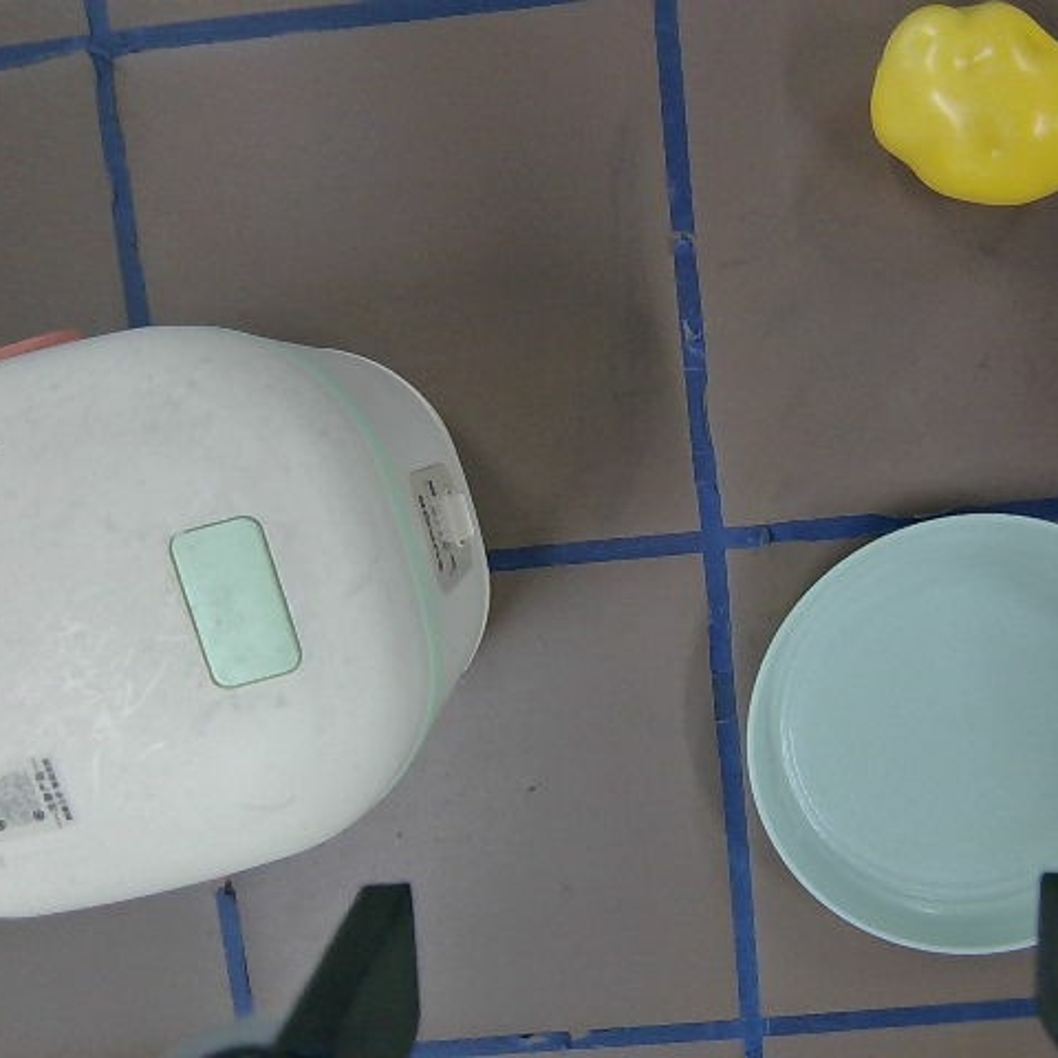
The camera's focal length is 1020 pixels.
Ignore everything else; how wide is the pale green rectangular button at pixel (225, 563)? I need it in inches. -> Maybe 1.0 inches.
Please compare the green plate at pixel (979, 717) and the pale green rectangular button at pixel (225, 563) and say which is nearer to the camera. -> Closer: the pale green rectangular button
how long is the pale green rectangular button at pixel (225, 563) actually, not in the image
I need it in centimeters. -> Around 4.5 centimeters long.
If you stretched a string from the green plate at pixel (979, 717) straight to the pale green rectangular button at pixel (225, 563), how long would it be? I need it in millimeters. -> I get 332 millimeters.
